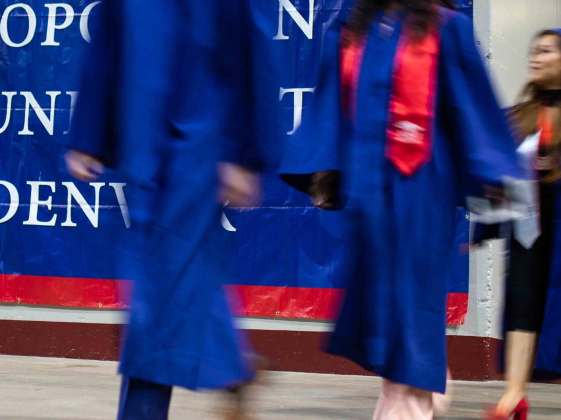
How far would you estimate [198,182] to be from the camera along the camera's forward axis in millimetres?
2879

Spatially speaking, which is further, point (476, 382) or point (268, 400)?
point (476, 382)

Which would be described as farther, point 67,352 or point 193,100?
point 67,352

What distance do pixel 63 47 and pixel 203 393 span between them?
9.55 feet

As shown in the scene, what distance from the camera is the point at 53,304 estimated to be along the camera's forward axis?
7326mm

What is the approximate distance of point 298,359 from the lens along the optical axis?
7053 mm

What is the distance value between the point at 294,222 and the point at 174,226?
415 centimetres

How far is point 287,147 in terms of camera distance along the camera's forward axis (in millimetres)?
6948

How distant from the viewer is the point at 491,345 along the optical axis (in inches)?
267

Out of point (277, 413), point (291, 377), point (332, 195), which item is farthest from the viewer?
point (291, 377)

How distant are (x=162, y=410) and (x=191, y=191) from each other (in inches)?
19.8

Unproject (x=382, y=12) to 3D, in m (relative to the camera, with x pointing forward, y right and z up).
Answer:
(3.90, 0.31, 0.61)

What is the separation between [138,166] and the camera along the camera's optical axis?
2847mm

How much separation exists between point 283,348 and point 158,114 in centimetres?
428

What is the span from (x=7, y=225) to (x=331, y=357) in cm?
202

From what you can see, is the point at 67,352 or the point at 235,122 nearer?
the point at 235,122

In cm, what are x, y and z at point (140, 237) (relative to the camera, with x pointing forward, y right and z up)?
(287, -32, -6)

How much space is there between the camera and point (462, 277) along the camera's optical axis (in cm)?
681

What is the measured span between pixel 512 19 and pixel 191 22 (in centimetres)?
448

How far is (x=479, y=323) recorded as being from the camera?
6796 mm

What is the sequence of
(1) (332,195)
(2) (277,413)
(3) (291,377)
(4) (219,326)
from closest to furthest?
(4) (219,326) < (1) (332,195) < (2) (277,413) < (3) (291,377)

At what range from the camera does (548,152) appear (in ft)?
16.1

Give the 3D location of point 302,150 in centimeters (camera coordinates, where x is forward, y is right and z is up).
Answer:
(384, 6, 18)
